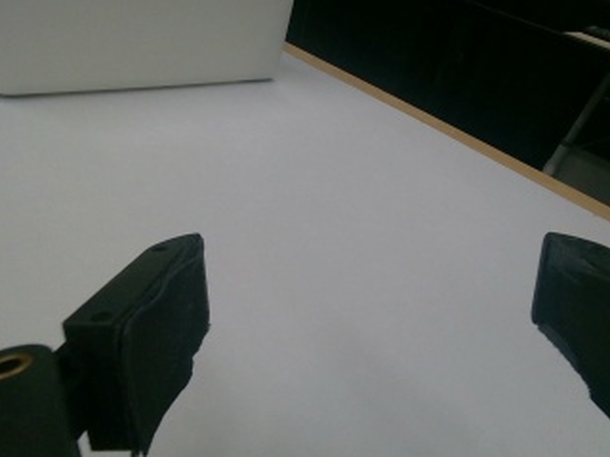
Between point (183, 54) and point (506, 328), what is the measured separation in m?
0.333

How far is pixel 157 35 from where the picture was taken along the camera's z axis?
34.1 cm

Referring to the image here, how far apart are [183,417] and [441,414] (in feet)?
0.347

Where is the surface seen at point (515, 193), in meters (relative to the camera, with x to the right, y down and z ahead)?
(0.194, -0.032, 0.368)

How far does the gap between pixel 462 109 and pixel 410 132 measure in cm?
139.7

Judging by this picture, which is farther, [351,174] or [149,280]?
[351,174]

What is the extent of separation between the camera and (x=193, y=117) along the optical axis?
0.345 meters

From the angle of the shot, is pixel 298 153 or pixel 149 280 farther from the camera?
pixel 298 153

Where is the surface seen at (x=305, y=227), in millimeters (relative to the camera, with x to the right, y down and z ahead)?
(1, -1, 260)

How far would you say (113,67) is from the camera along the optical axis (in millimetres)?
335

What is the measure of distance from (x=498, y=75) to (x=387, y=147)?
58.92 inches

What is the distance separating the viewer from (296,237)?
0.250 metres

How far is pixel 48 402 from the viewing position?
0.176 ft

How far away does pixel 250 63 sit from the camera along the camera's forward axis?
421 millimetres

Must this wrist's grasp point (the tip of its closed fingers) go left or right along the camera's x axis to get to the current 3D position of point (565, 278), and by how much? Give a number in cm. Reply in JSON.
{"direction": "right", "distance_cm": 3.8}

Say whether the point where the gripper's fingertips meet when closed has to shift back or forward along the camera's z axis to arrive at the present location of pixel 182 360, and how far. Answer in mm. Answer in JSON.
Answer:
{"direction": "back", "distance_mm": 27}

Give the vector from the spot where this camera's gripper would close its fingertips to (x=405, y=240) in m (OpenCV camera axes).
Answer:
(0.050, 0.002, 0.160)

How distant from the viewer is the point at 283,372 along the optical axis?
0.580 ft

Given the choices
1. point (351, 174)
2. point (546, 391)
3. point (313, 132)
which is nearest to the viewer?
point (546, 391)

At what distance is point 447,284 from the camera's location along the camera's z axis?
24.5cm

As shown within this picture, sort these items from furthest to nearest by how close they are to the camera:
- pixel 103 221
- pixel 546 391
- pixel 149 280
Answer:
pixel 103 221
pixel 546 391
pixel 149 280

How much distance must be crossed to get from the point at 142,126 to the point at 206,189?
0.090m

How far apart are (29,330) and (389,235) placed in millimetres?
198

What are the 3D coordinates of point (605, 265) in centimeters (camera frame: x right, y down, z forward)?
(5.7, 0.7, 7.5)

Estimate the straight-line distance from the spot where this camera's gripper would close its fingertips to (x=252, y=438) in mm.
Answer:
89

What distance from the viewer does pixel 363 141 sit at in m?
0.382

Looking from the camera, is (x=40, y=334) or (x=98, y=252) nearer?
(x=40, y=334)
